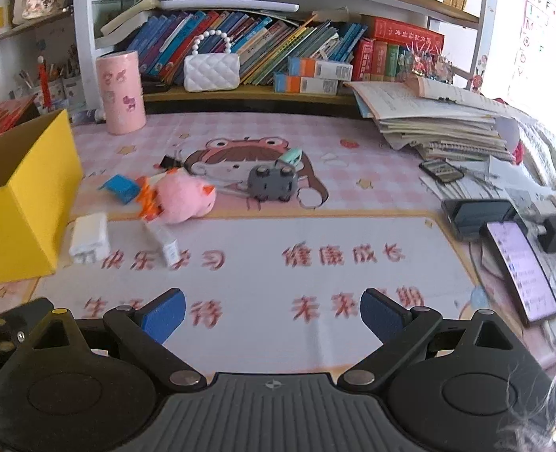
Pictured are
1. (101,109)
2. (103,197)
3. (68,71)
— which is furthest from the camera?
(68,71)

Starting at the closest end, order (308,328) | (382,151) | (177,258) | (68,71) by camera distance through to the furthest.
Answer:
(308,328) < (177,258) < (382,151) < (68,71)

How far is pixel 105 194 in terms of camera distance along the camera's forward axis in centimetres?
36.9

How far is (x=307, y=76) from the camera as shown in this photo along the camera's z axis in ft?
1.995

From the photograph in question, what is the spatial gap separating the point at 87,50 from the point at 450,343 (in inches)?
30.09

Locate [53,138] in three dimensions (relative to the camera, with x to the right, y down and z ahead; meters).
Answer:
(-0.281, -0.108, 0.280)

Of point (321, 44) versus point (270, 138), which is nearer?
point (270, 138)

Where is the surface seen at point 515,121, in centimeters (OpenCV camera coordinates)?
(47.8, -20.6, 42.4)

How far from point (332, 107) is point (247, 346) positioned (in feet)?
1.935

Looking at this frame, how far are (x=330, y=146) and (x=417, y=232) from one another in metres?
0.239

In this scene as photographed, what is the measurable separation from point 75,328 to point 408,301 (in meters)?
0.284

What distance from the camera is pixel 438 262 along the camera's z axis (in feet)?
1.031

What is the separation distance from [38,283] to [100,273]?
8.3cm

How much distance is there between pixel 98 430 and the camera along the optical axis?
37 millimetres

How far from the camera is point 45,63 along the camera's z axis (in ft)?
2.214

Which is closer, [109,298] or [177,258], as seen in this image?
[109,298]

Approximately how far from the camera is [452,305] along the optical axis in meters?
0.267

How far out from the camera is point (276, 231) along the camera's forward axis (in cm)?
33.7

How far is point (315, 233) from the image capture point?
0.339m

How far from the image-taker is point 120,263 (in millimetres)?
281

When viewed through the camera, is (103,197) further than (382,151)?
No

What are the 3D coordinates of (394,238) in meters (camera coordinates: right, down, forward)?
(0.141, 0.016, 0.341)

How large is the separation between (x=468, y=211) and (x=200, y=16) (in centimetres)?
67.1
